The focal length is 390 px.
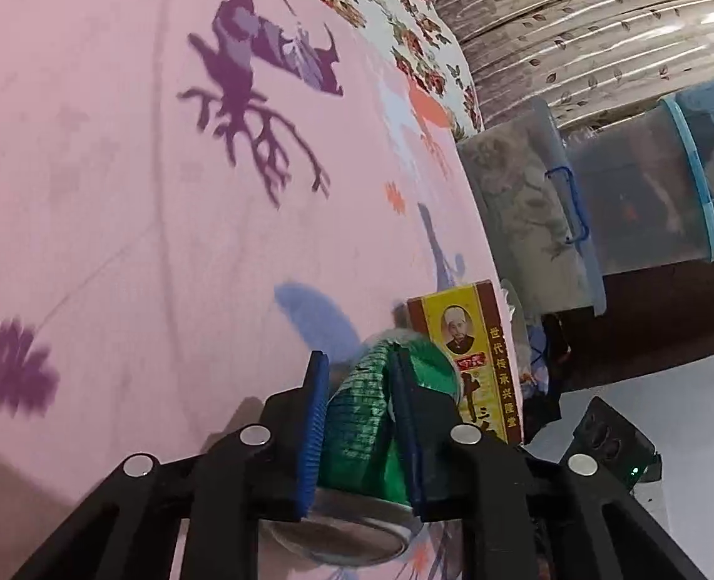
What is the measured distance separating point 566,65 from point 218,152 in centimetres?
147.3

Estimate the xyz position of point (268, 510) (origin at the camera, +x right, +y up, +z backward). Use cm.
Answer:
(-1.8, -4.4, -6.6)

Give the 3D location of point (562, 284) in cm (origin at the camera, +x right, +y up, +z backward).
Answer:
(42.5, 0.7, -71.6)

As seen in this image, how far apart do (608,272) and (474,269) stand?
48.5 cm

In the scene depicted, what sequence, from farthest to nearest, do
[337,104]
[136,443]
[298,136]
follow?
[337,104] > [298,136] > [136,443]

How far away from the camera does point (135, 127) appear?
0.420 feet

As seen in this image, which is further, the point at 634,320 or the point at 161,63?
the point at 634,320

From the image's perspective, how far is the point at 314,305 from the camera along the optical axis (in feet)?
0.656

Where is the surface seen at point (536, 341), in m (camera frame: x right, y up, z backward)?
(0.514, -0.151, -1.013)

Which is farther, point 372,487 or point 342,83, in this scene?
point 342,83

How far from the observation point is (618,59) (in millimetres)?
970

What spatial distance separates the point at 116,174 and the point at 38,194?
3.4 cm

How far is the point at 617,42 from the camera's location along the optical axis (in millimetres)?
947

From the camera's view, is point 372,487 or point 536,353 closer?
point 372,487

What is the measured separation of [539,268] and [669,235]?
0.324 metres

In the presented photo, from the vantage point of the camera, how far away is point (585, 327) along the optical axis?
55.96 inches

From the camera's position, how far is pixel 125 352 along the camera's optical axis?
0.110 m

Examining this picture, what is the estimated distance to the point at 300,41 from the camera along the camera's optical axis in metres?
0.271

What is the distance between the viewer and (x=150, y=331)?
4.72 inches

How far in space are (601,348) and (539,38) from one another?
1.292 metres

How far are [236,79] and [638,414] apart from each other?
1471mm

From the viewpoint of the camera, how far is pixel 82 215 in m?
0.104

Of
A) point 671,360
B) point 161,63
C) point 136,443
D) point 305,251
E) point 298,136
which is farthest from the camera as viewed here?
point 671,360
